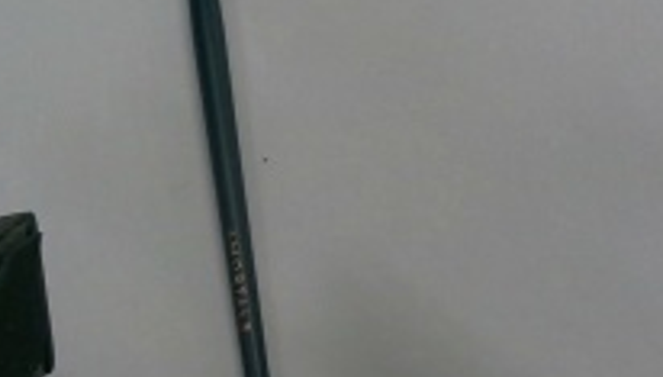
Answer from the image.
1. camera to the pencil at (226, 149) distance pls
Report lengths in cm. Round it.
17 cm
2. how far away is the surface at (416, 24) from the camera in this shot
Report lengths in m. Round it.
0.19 m
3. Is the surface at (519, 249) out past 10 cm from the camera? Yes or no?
yes
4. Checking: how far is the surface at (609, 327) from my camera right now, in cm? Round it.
16 cm
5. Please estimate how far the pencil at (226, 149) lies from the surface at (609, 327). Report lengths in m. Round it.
0.10 m
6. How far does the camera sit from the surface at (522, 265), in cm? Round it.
17 cm
